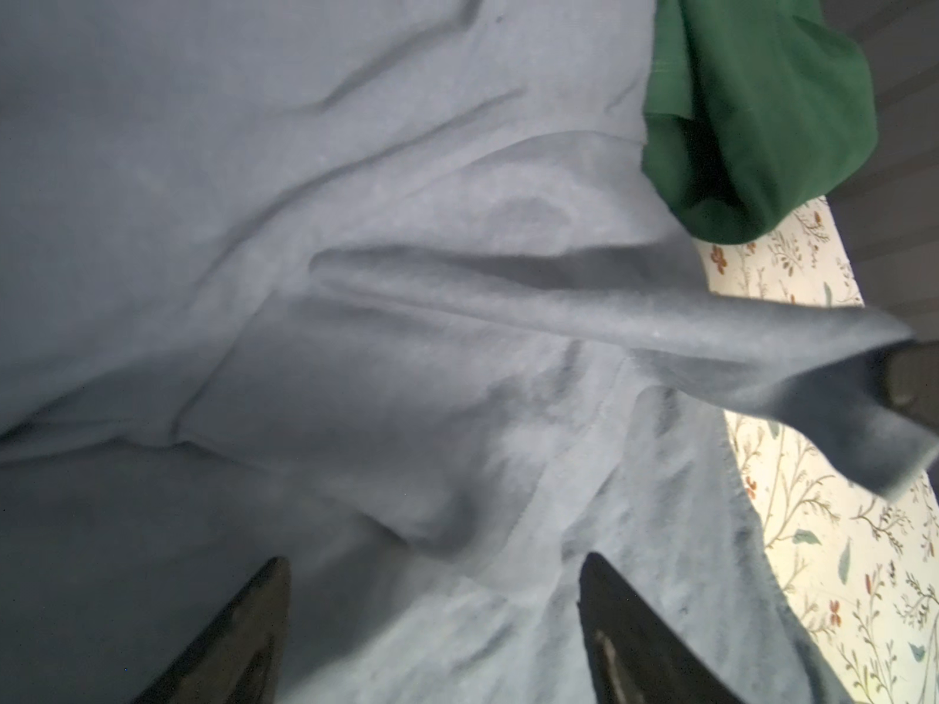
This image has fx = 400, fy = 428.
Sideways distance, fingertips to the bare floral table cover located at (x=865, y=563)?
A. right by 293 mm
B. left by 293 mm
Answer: A
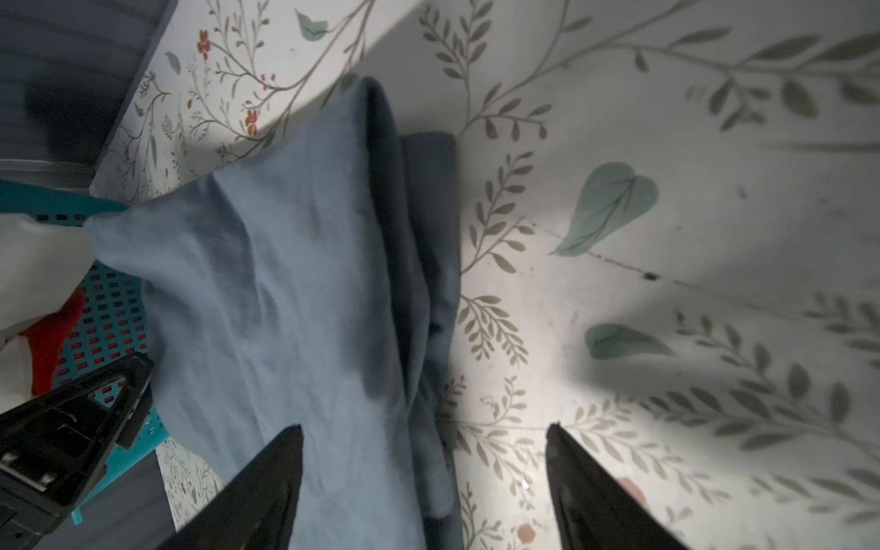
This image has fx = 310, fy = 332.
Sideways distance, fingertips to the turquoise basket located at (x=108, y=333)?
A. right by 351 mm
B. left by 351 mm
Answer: B
